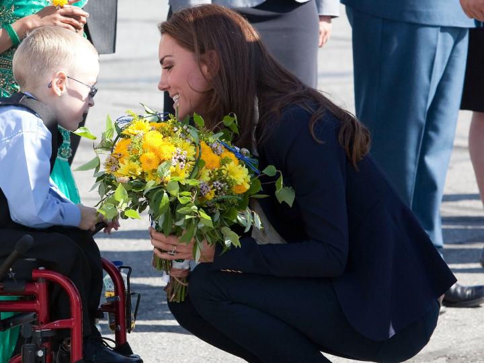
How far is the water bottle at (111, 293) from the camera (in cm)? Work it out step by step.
Endpoints: (114, 260), (114, 330)
Real size ≈ 20.5 cm
Size in pixels = 330 − 260 = 70 px
Focal length ≈ 1930 px
Depth = focal length × real size ÷ size in pixels = 1930 × 20.5 ÷ 70 = 565.2 cm
